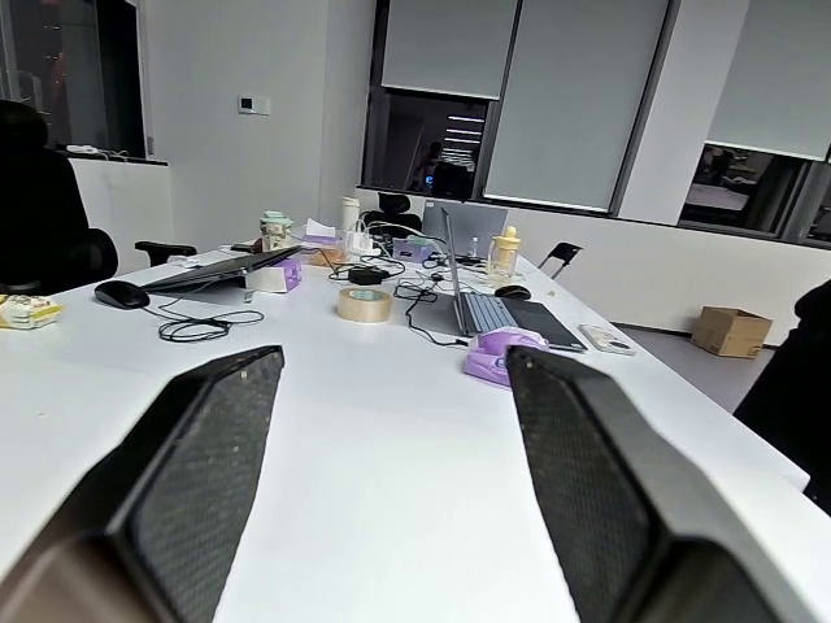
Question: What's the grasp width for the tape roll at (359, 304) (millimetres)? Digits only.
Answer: 106

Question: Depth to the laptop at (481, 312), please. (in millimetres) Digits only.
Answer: 884

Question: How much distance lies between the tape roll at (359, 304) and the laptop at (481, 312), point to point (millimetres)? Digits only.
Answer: 286

